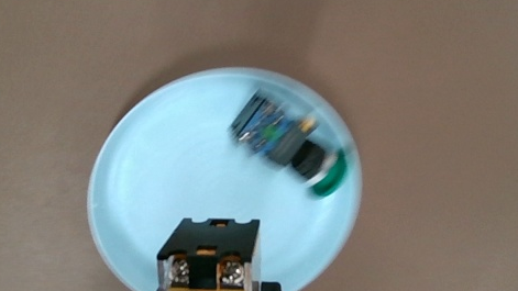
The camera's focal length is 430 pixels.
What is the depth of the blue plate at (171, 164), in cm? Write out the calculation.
Real span ≈ 18.4 cm
Edges: (89, 184), (360, 180)
Span in pixels = √((360 - 89)² + (184 - 180)²) = 271 px
Distance from the camera = focal length · real span / span in pixels = 430 · 18.4 / 271 = 29.2 cm
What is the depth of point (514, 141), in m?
0.33
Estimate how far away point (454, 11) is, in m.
0.29
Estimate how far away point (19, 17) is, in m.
0.25
